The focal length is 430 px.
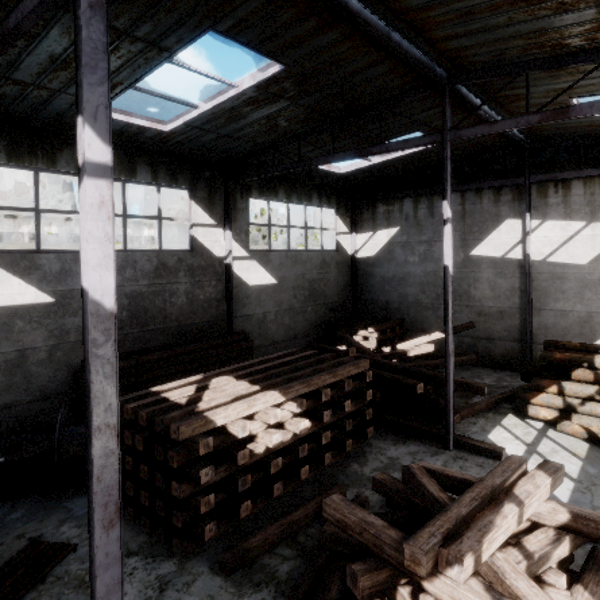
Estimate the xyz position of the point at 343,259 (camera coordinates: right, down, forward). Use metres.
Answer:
(2.10, -1.99, 20.43)

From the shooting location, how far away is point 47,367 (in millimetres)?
11176

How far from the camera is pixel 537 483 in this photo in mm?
5222

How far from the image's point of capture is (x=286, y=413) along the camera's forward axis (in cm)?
876

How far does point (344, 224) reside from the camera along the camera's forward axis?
20363 millimetres

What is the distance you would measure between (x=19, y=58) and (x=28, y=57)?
0.58 feet

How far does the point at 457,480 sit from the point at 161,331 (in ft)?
32.7

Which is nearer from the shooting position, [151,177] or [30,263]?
[30,263]

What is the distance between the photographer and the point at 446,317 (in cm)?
995

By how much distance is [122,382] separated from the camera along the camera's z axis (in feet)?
37.2

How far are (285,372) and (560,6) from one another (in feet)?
28.0

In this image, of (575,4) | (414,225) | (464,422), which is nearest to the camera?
(575,4)

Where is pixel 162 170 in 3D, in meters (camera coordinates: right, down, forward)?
(-4.18, -3.99, 13.09)

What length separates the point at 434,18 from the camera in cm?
695

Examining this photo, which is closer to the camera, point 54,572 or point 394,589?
point 394,589

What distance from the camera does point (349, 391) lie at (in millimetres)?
10356

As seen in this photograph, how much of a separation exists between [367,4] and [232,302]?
10374 mm

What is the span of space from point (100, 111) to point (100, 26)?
2.48 ft

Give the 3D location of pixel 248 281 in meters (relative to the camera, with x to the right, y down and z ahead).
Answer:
(-1.86, -0.75, 16.00)

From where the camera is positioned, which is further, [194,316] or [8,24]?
[194,316]

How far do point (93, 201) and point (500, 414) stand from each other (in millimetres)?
12143

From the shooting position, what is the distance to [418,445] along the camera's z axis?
418 inches

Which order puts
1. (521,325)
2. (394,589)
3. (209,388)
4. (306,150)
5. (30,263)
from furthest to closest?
(521,325), (306,150), (30,263), (209,388), (394,589)
